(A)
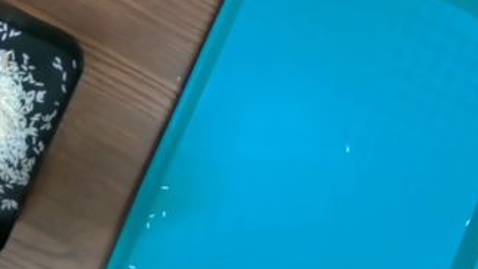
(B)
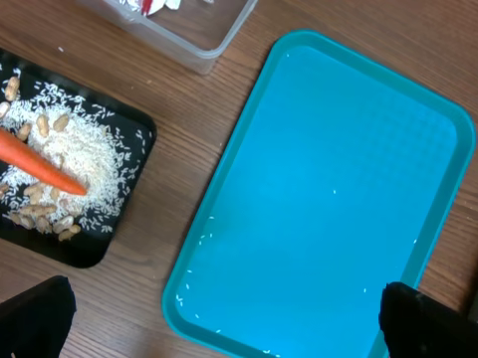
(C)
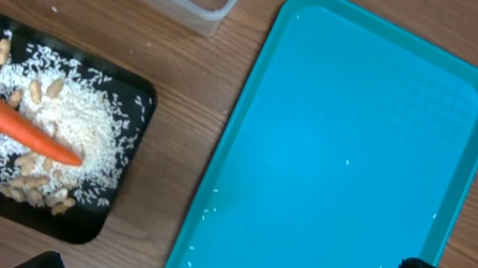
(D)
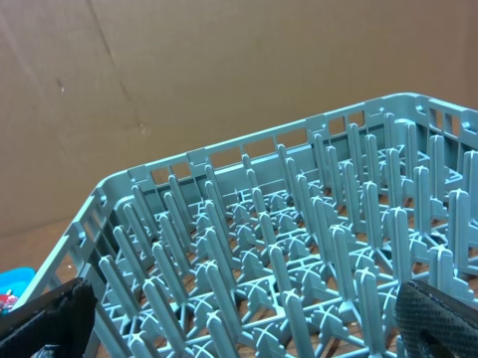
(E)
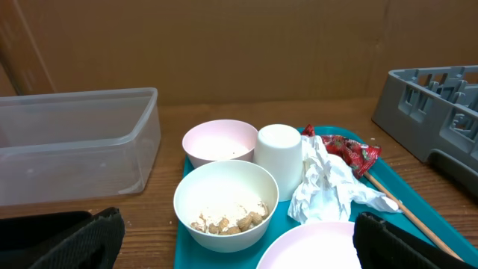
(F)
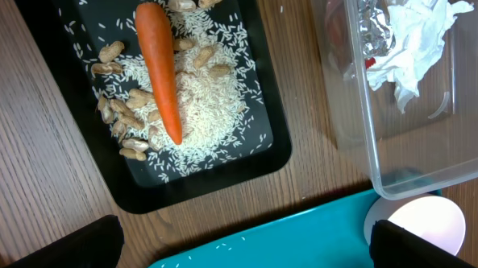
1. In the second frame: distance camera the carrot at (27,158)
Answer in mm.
347 mm.
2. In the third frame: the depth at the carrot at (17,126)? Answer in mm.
It's 352 mm away.
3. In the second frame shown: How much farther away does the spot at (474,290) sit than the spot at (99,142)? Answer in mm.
The spot at (474,290) is farther by 81 mm.
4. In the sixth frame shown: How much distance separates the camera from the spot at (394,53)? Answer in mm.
The depth is 262 mm.
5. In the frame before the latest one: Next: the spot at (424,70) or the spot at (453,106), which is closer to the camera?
Pretty sure it's the spot at (453,106).
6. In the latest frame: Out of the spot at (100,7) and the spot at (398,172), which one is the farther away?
It would be the spot at (398,172).
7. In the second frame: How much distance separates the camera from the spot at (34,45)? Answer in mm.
Roughly 375 mm from the viewpoint.
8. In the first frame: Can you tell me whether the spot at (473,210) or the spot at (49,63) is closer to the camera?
Going with the spot at (49,63).
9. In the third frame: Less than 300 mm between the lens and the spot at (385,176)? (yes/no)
No
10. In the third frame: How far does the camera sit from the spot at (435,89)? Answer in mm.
Close to 441 mm.
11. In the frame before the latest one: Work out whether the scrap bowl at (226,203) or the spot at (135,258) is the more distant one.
The scrap bowl at (226,203) is further away.
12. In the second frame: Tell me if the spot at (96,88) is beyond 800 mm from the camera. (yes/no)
No
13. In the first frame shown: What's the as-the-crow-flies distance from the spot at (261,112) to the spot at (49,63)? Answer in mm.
About 182 mm, straight-line.
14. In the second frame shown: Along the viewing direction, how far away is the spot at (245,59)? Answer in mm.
412 mm from the camera.
